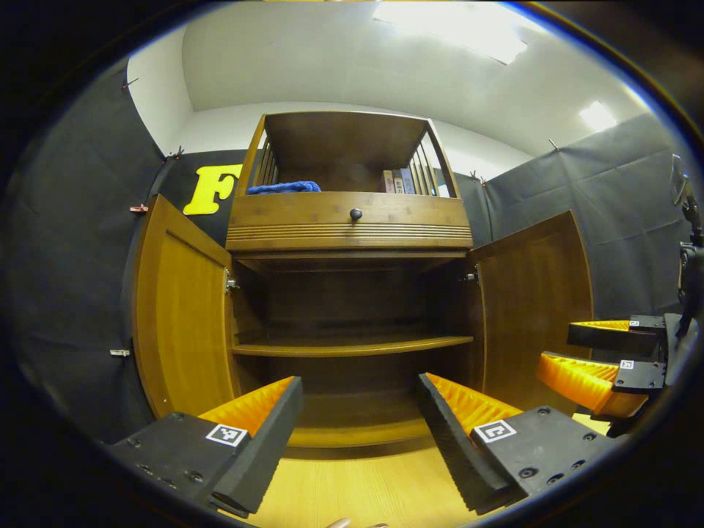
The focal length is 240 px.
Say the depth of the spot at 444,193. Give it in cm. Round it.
The spot at 444,193 has a depth from the camera of 92 cm.

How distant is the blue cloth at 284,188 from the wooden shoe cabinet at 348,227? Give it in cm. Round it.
A straight line from the wooden shoe cabinet at 348,227 to the blue cloth at 284,188 would be 21 cm long.

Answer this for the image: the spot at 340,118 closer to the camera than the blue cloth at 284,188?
No

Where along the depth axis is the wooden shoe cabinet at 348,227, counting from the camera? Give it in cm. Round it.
Measured from the camera, the wooden shoe cabinet at 348,227 is 50 cm away.

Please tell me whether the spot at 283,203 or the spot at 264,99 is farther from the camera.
Of the spot at 283,203 and the spot at 264,99, the one farther from the camera is the spot at 264,99.

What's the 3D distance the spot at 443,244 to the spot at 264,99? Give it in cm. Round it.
The spot at 443,244 and the spot at 264,99 sit about 242 cm from each other.

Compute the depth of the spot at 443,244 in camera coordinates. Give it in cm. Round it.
The camera sees the spot at 443,244 at a depth of 50 cm.

